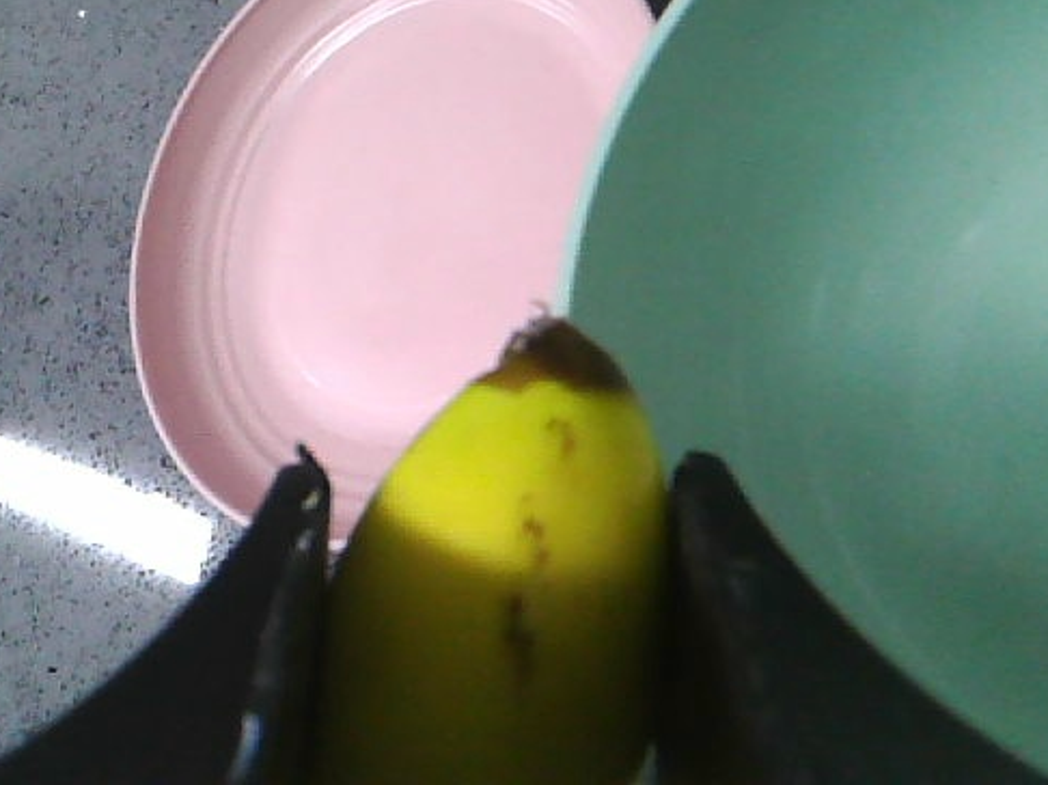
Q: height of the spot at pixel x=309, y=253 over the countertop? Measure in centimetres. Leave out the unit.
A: 0.0
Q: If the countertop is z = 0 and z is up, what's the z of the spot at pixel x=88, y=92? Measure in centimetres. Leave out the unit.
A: 0.0
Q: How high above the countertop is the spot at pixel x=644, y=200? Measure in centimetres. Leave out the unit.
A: 8.1
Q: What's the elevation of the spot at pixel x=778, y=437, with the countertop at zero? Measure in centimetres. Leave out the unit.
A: 4.0
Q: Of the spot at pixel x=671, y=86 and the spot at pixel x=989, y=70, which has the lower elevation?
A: spot at pixel x=989, y=70
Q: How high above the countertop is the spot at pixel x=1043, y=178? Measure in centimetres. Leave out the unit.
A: 1.7
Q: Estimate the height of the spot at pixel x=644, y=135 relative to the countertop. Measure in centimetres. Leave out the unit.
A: 8.7
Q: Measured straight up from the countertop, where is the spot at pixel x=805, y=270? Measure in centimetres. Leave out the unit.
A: 3.6
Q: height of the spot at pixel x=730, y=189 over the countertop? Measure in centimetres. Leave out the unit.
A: 6.0
